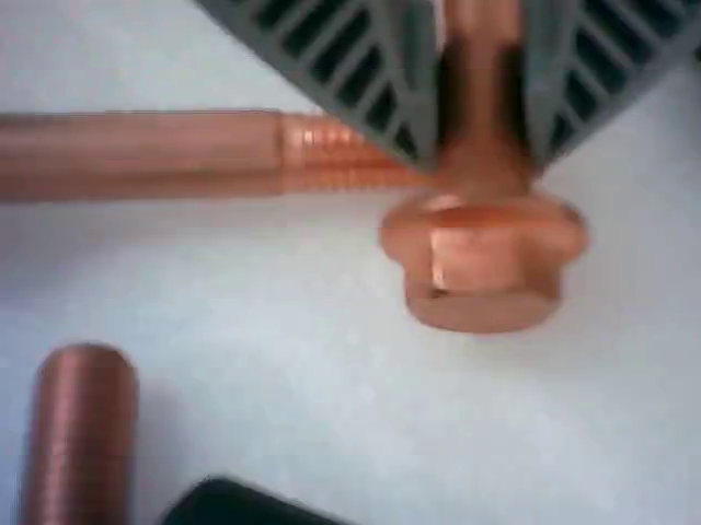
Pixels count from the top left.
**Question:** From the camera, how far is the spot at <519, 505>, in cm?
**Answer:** about 19.4 cm

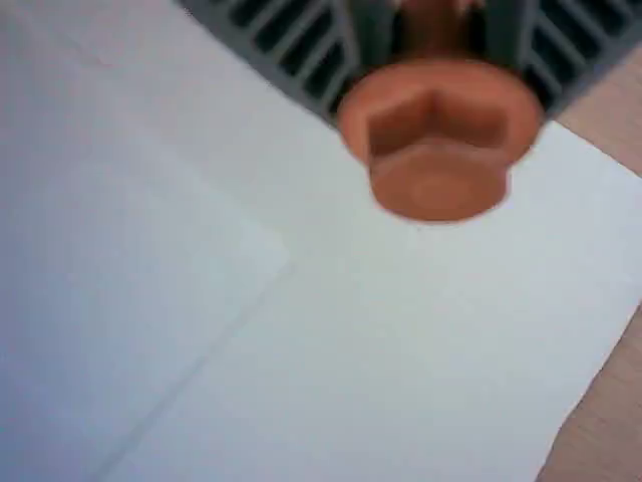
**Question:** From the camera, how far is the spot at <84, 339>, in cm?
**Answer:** about 26.0 cm

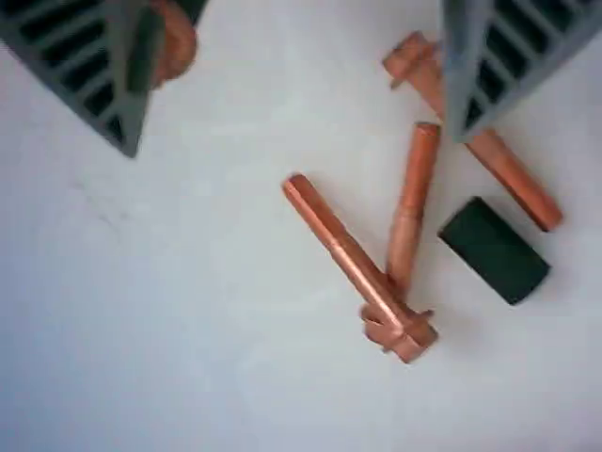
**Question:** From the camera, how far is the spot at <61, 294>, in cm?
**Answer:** about 23.1 cm

